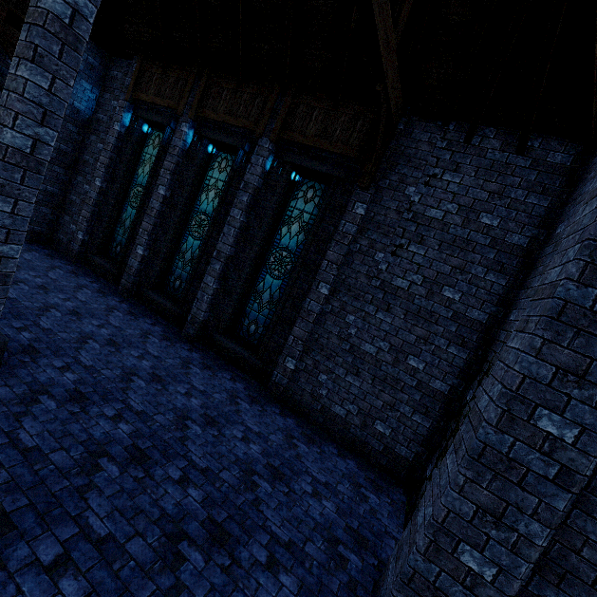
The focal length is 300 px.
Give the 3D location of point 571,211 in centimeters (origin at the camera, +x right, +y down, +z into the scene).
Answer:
(425, -136, 471)

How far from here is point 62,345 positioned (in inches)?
229

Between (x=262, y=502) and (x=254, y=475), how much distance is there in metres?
0.47

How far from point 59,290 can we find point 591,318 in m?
10.4

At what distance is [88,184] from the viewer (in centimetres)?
1066

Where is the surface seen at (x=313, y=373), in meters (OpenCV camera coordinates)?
(0.35, 1.73, 7.04)

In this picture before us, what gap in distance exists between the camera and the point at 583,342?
262 centimetres

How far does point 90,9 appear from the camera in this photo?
3827 millimetres

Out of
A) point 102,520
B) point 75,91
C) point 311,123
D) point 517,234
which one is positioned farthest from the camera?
point 75,91

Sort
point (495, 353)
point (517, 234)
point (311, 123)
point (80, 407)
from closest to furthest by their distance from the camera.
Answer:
point (80, 407) → point (495, 353) → point (517, 234) → point (311, 123)

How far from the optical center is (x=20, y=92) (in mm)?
3652

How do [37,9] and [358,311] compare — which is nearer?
[37,9]

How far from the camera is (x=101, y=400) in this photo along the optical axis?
16.0 feet

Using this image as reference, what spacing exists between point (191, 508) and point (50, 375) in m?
3.23

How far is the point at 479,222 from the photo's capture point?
586cm

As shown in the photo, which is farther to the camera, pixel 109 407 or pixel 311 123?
pixel 311 123

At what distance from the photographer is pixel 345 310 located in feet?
22.3

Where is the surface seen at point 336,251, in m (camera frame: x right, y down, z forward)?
(0.86, -1.06, 6.90)

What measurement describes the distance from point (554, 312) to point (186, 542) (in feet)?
14.5

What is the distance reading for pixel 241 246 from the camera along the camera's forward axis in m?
8.24

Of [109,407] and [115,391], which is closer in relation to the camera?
[109,407]

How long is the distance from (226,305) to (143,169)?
19.3 ft

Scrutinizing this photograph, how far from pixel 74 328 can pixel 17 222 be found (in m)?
3.17
